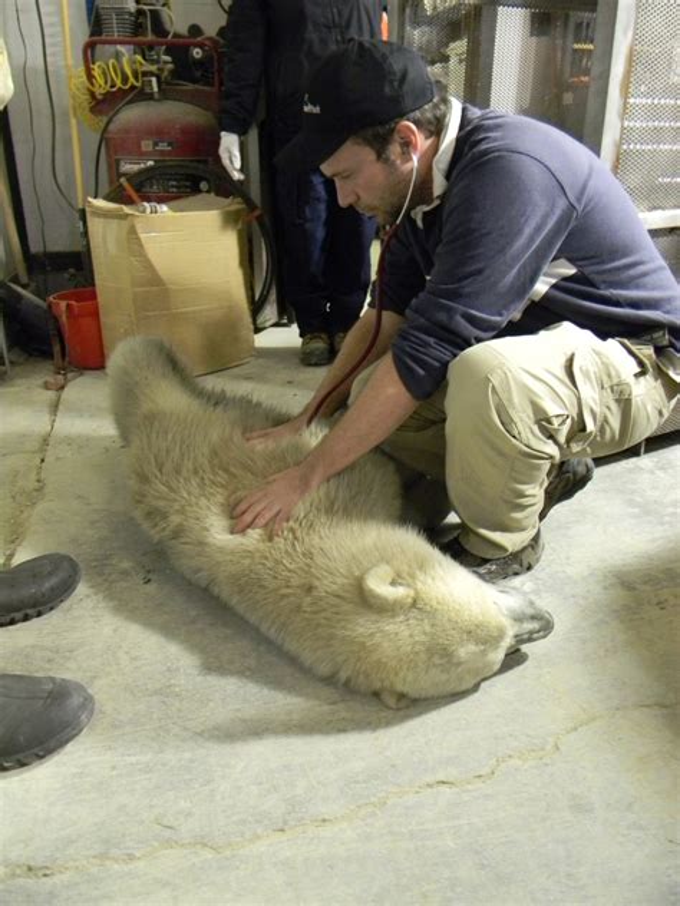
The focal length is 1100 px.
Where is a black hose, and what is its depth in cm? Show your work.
Position in the image: (217, 188)
Opposite edges: (154, 164), (274, 258)
Size in pixels = √((274 − 154)² + (258 − 164)²) = 152 px
Real size ≈ 50.5 cm
Distance = focal length × real size ÷ size in pixels = 1100 × 50.5 ÷ 152 = 365.5 cm
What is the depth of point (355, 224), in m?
3.521
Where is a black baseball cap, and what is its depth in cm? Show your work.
Position in the image: (356, 98)
Opposite edges: (276, 159), (415, 52)
Size in pixels = √((415 − 276)² + (159 − 52)²) = 175 px
Real size ≈ 31.4 cm
Distance = focal length × real size ÷ size in pixels = 1100 × 31.4 ÷ 175 = 197.4 cm
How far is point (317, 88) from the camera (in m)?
1.975
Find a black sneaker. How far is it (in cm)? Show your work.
Position in the image: (498, 564)
Opposite edges: (439, 548), (538, 559)
Size in pixels = √((538 − 439)² + (559 − 548)²) = 100 px
Real size ≈ 20.0 cm
Distance = focal length × real size ÷ size in pixels = 1100 × 20.0 ÷ 100 = 220.0 cm
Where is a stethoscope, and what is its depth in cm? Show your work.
Position in the image: (378, 300)
Opposite edges: (306, 426), (415, 154)
Size in pixels = √((415 − 306)² + (426 − 154)²) = 293 px
Real size ≈ 61.4 cm
Distance = focal length × real size ÷ size in pixels = 1100 × 61.4 ÷ 293 = 230.5 cm
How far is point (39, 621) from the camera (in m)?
2.107
